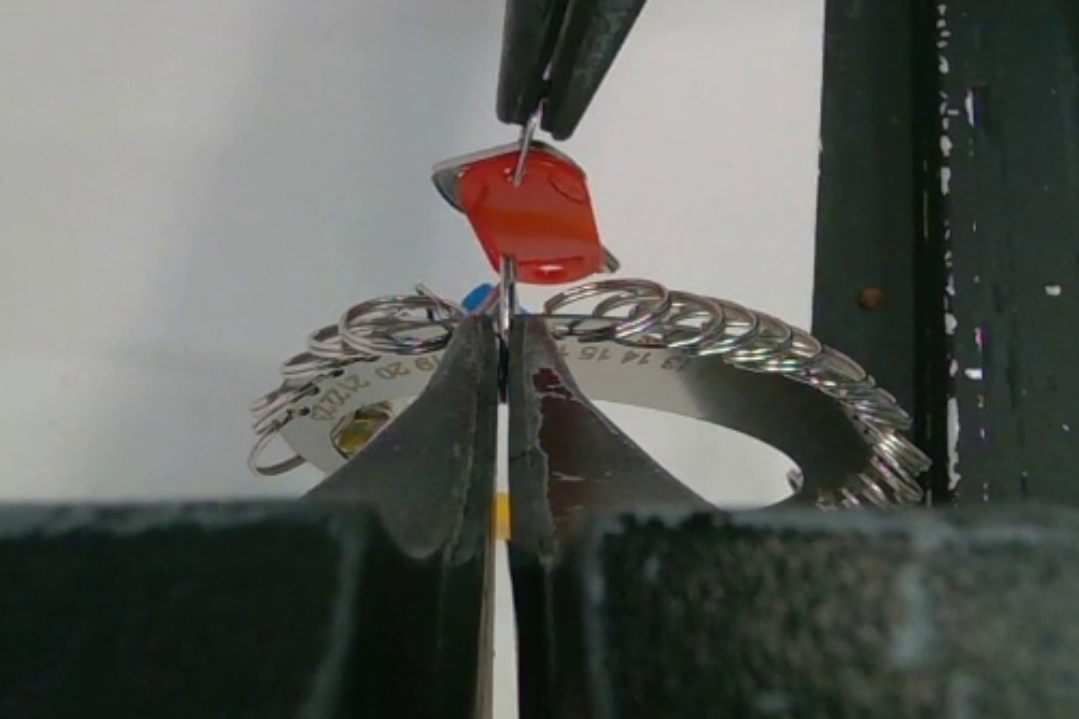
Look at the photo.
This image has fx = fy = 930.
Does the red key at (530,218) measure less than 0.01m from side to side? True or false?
False
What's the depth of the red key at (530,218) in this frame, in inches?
Roughly 6.2in.
